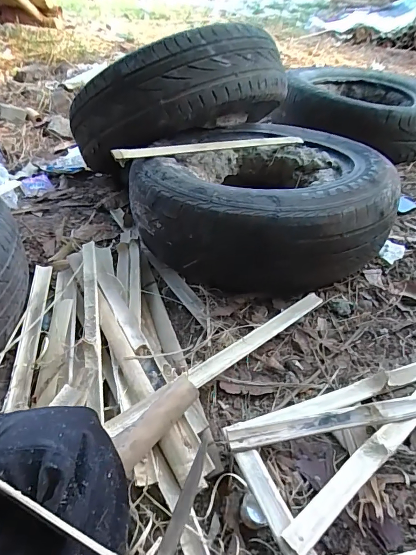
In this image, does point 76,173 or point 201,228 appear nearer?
point 201,228

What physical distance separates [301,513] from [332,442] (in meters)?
0.134

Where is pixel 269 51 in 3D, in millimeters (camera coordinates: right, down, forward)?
(147, -539, 875)

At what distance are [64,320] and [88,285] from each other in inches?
2.91

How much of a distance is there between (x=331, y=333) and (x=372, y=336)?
78 mm

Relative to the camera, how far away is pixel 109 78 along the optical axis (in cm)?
83.5

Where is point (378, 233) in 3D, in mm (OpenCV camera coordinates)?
(321, -84, 692)

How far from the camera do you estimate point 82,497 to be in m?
0.300

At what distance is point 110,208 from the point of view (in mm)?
1003

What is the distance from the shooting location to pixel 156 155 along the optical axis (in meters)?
0.776

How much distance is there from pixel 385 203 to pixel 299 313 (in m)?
0.261

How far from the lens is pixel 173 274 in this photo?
765 millimetres

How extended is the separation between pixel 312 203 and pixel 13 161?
1138 mm

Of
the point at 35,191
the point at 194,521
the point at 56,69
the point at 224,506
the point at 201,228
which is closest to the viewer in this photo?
the point at 194,521

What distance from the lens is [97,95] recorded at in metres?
0.848

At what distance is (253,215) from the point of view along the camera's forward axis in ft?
2.016

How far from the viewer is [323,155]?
892mm

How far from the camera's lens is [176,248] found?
27.54 inches

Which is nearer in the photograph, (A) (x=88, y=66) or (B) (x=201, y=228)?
(B) (x=201, y=228)

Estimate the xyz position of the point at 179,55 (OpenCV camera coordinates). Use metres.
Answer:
(-0.061, -0.480, 0.795)

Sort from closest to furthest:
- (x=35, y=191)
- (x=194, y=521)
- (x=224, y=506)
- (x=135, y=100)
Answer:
1. (x=194, y=521)
2. (x=224, y=506)
3. (x=135, y=100)
4. (x=35, y=191)

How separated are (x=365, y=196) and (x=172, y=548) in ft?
2.007

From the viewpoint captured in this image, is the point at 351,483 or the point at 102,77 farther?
the point at 102,77
